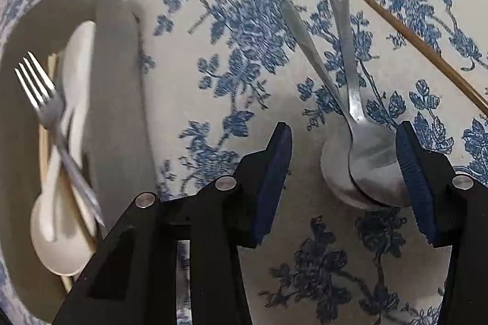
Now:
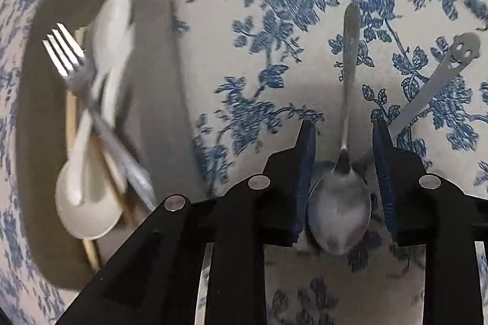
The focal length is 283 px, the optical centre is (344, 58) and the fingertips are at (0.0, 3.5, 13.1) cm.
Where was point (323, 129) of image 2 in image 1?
[290, 183]
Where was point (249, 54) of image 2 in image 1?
[214, 97]
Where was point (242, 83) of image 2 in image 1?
[206, 129]
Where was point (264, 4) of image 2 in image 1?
[231, 42]
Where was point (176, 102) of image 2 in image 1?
[141, 144]
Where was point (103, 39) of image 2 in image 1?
[71, 72]
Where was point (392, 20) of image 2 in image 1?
[368, 61]
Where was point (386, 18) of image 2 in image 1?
[362, 59]
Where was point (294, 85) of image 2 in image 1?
[259, 134]
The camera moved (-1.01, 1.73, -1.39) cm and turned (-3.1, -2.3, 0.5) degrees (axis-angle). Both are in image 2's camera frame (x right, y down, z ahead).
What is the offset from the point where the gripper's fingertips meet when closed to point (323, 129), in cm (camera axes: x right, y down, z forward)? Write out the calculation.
In image 1: (290, 183)
Lens distortion: too large to triangulate
Depth ≈ 14.6 cm
Right of the camera = (x − centre x) × depth / focal length = (323 − 344) × 14.6 / 283 = -1.1 cm
Down from the camera = (y − centre y) × depth / focal length = (129 − 58) × 14.6 / 283 = 3.7 cm
Offset = (right, down, depth) − fingertips = (-1.1, 3.7, 14.6) − (0.0, 3.5, 13.1) = (-1.1, 0.2, 1.5) cm
If I closed now, would that point be between the fingertips? maybe
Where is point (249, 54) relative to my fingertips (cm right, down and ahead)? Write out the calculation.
In image 1: (214, 97)
Lens distortion: too large to triangulate
Depth ≈ 16.4 cm
Right of the camera ≈ -5.7 cm
Down from the camera ≈ -0.2 cm
Offset = (right, down, depth) − fingertips = (-5.7, -0.2, 16.4) − (0.0, 3.5, 13.1) = (-5.7, -3.7, 3.3) cm
If I closed now, would that point be between the fingertips? no
